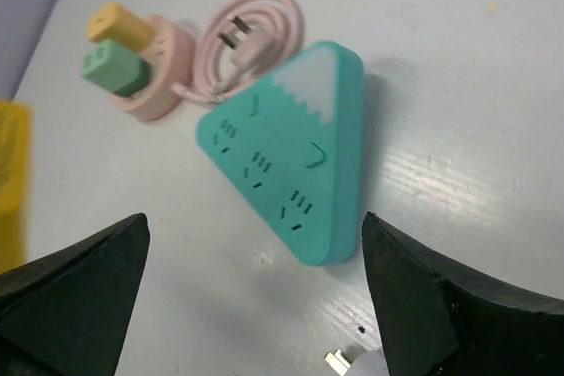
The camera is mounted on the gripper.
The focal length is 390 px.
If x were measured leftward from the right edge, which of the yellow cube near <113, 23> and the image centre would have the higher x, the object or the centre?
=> The object.
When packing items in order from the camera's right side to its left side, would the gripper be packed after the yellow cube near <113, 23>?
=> No.
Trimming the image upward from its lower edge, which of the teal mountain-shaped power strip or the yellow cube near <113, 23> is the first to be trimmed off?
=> The teal mountain-shaped power strip.
